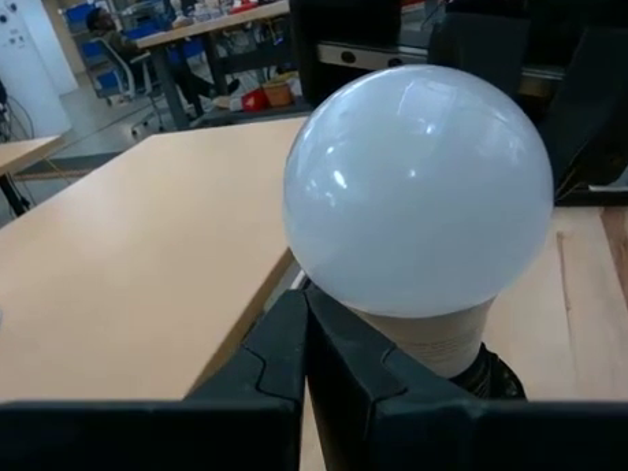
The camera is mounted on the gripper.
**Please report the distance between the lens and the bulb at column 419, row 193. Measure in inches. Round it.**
About 4 inches

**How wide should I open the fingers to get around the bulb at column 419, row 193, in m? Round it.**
About 0.07 meters

